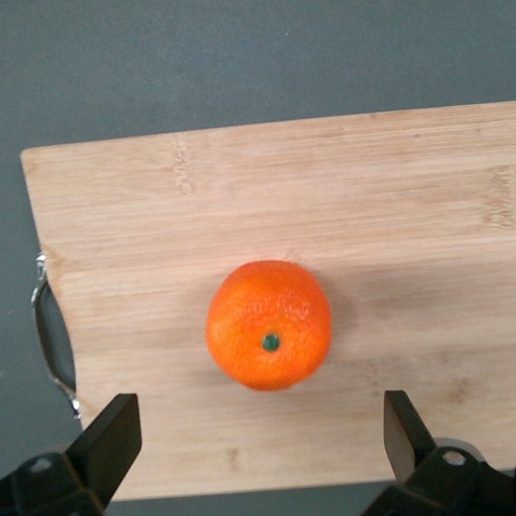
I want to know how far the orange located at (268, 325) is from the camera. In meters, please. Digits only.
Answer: 0.205
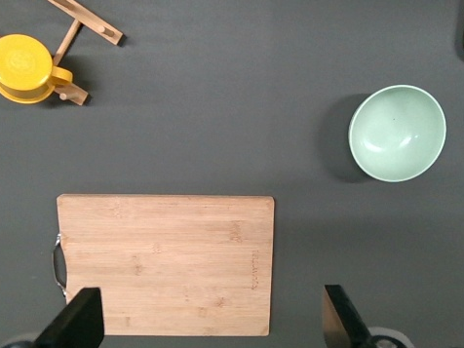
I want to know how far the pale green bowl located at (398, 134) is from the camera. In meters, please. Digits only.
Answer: 0.562
